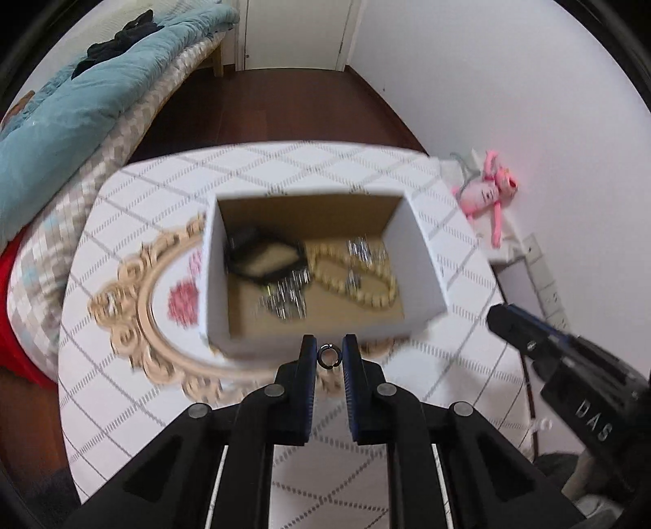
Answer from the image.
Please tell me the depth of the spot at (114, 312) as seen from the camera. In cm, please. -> 19.1 cm.
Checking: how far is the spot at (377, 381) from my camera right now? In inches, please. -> The spot at (377, 381) sits about 3.3 in away.
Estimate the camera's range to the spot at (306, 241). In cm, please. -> 26.2 cm.
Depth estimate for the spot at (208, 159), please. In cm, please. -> The spot at (208, 159) sits about 30.2 cm away.
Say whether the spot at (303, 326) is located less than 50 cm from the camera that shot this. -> Yes
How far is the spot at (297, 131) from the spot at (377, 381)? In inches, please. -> I get 50.3 in.
